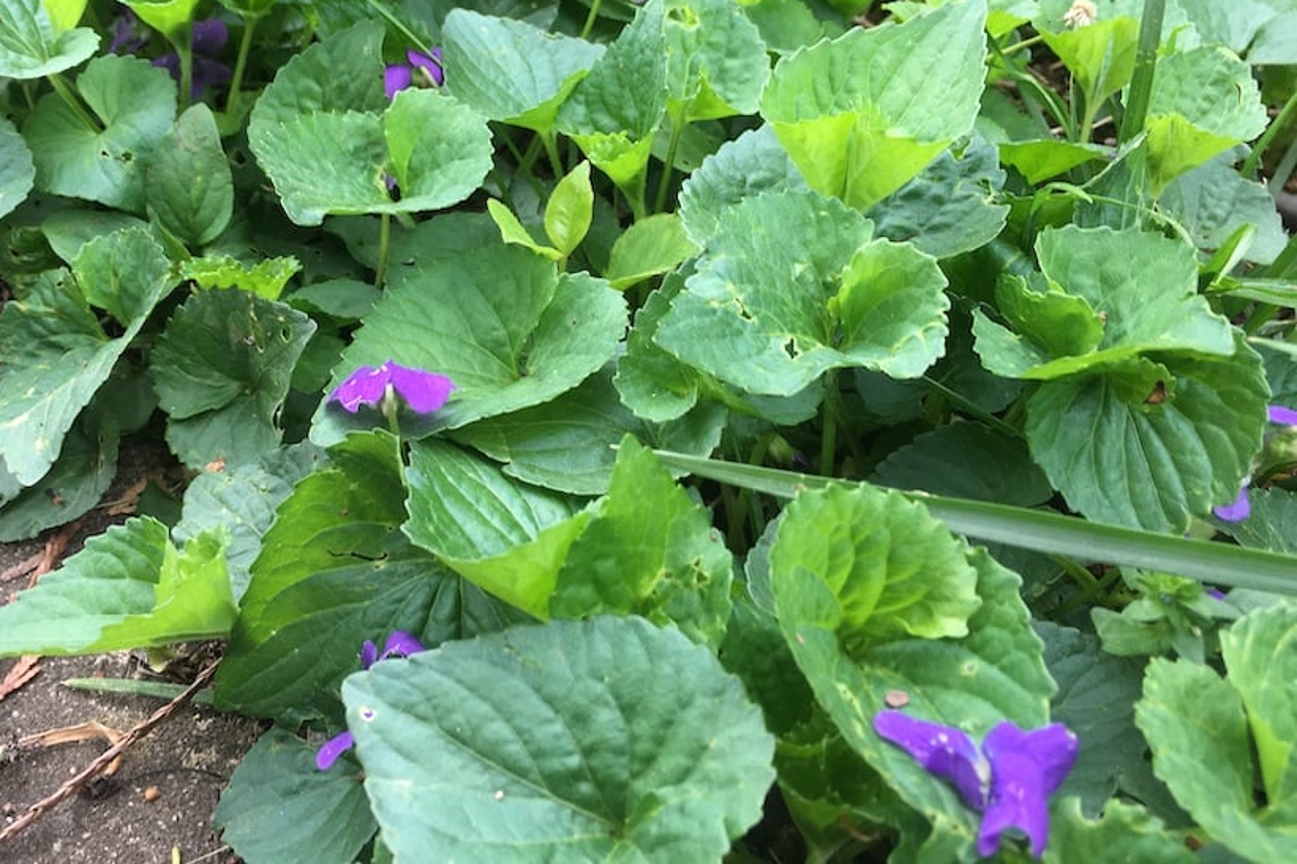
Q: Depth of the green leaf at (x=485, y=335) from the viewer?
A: Roughly 35.7 centimetres from the viewpoint.
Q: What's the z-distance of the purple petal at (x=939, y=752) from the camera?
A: The purple petal at (x=939, y=752) sits about 26.6 centimetres away.
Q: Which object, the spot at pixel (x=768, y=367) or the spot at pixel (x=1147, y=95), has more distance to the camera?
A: The spot at pixel (x=1147, y=95) is further.
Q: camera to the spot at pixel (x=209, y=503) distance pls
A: Estimated at 34.9 centimetres.
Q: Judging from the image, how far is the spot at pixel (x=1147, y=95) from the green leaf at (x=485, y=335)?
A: roughly 13.8 centimetres
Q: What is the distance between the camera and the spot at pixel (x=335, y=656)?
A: It's roughly 32.8 centimetres from the lens.
